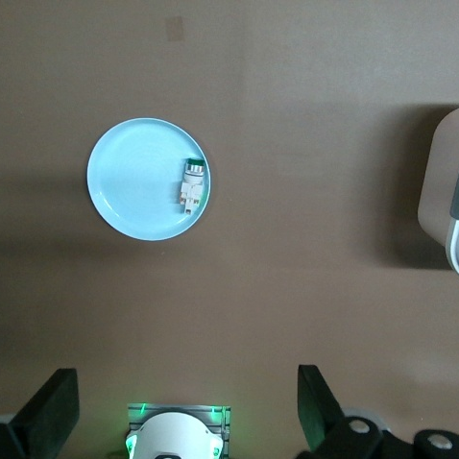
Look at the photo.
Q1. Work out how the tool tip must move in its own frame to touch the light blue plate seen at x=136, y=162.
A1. left by 0.106 m, up by 0.135 m, forward by 0.411 m

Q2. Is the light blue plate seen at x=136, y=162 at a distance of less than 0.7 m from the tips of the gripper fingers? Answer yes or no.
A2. yes

